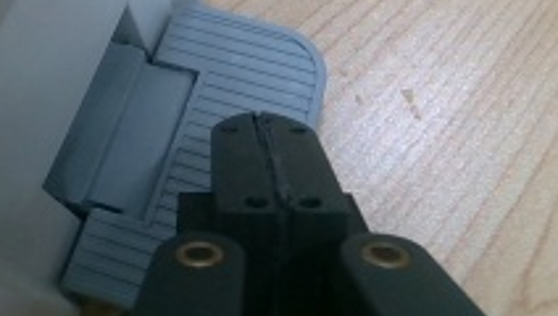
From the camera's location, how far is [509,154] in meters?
0.128

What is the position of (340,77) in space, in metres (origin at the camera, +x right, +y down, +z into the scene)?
(0.014, -0.019, 0.136)

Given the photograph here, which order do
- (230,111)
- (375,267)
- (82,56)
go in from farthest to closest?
(230,111) → (82,56) → (375,267)

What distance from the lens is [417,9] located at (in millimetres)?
143

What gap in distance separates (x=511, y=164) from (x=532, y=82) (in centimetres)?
2.1

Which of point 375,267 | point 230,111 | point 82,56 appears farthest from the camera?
point 230,111

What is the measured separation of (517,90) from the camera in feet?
0.438

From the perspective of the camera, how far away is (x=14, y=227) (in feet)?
0.288

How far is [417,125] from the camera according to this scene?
0.131 meters

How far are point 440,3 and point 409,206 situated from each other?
53 mm

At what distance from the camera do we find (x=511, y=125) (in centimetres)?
13.0

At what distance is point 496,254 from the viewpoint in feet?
0.393

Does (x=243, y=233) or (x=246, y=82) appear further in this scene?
(x=246, y=82)

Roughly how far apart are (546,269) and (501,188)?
18 millimetres

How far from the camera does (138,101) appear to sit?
0.119 meters

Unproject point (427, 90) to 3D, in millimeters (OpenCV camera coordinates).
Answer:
(33, -15, 134)

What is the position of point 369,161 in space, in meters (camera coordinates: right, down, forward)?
(0.019, 0.001, 0.128)

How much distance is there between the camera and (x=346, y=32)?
0.463 ft

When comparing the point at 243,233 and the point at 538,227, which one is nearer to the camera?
the point at 243,233

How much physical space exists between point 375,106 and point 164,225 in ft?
0.195

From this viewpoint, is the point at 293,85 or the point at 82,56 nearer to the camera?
the point at 82,56

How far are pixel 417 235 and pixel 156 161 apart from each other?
55mm
